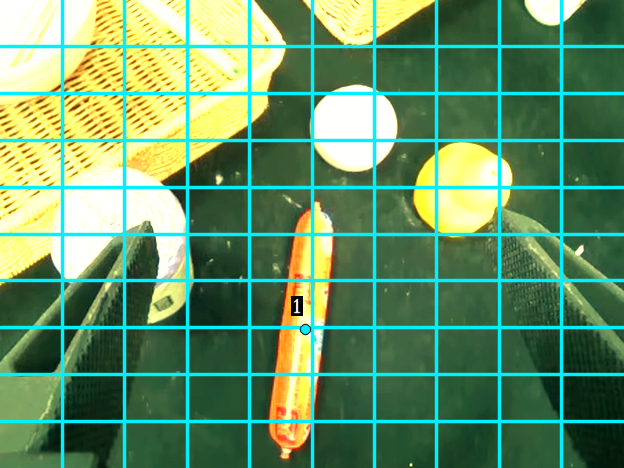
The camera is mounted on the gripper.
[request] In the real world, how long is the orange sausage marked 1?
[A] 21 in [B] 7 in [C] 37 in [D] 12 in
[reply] [B] 7 in
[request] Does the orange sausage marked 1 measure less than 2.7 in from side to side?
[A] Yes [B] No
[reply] [A] Yes
